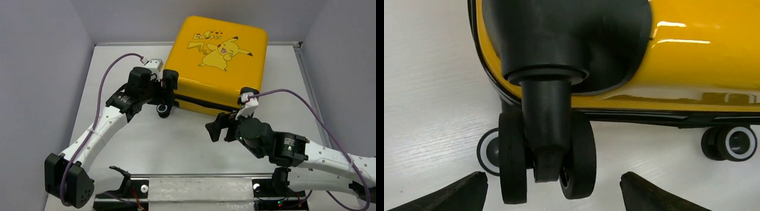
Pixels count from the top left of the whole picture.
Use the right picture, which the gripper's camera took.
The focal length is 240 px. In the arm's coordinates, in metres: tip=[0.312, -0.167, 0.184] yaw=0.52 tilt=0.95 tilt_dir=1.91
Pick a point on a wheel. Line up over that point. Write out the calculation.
Wheel: pixel (547, 157)
Going straight down, the gripper lands at: (554, 168)
Offset right in the picture ≈ -0.009 m
Offset up in the picture ≈ 0.007 m
Picture right, in the arm's axes = (cos(yaw), sin(yaw)) = (cos(0.52), sin(0.52)) = (0.868, 0.497)
Picture up, in the arm's axes = (-sin(yaw), cos(yaw)) = (-0.497, 0.868)
Move = offset right × picture right + offset up × picture up = -0.009 × (0.868, 0.497) + 0.007 × (-0.497, 0.868) = (-0.011, 0.002) m
Goal = tip + move = (0.312, -0.167) + (-0.011, 0.002) = (0.301, -0.165) m
Length of the move = √((-0.011)² + 0.002²) = 0.011 m
Lined up before moving (within 0.02 m)? 0.011 < 0.02, so yes
